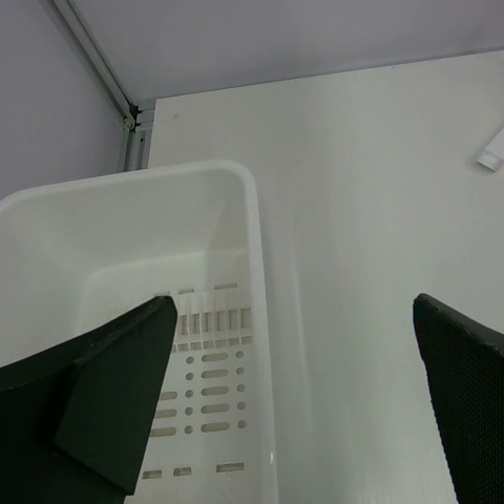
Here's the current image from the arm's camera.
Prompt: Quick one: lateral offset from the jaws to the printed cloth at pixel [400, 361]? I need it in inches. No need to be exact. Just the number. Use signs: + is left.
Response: Not in view

